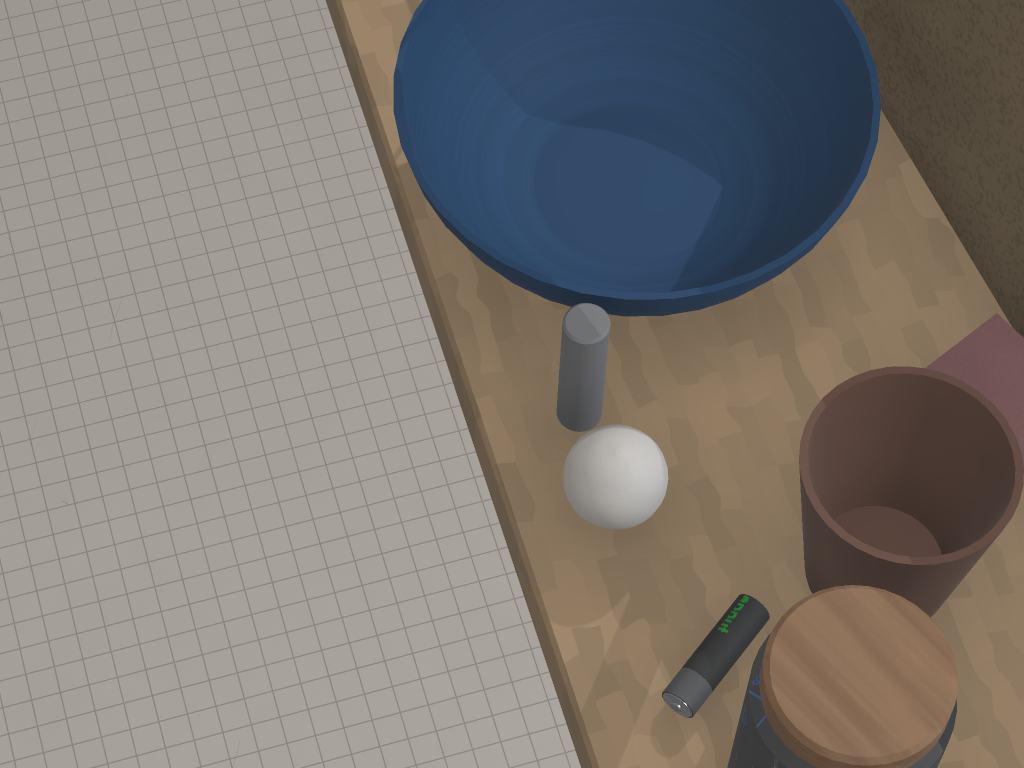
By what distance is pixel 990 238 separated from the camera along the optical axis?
40.42 inches

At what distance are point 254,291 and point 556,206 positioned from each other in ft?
2.738

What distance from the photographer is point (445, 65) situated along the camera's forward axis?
3.435 ft

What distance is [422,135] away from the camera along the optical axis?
1024mm

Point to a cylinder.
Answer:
(582, 366)

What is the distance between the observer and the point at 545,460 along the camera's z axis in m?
1.003

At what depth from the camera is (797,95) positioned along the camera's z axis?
3.466 feet

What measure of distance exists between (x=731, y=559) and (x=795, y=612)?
0.484ft

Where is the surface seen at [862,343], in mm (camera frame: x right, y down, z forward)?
(140, -16, 1031)

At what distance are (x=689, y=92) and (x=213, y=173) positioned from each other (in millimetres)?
885

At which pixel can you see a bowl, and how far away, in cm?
[637, 140], 107.3 cm

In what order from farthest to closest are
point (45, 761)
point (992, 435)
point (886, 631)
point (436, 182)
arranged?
point (45, 761) → point (436, 182) → point (992, 435) → point (886, 631)

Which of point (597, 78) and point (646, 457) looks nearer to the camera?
point (646, 457)

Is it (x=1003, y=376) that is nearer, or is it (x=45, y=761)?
(x=1003, y=376)

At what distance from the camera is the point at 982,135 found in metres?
1.001

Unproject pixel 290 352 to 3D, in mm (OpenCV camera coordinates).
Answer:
(-158, -22, 1841)

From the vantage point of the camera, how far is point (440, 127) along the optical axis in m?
1.040

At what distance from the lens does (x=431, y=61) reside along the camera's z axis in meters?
1.037

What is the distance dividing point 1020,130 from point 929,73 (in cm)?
7.2
